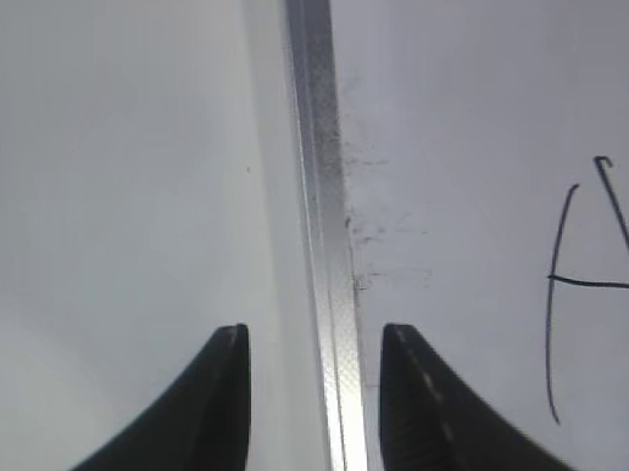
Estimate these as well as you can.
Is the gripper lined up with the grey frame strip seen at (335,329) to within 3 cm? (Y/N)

N

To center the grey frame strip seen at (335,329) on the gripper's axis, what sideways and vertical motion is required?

Move 0.010 m right and 0.066 m down.

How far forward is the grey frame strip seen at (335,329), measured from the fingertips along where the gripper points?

0.126 m from the fingertips.

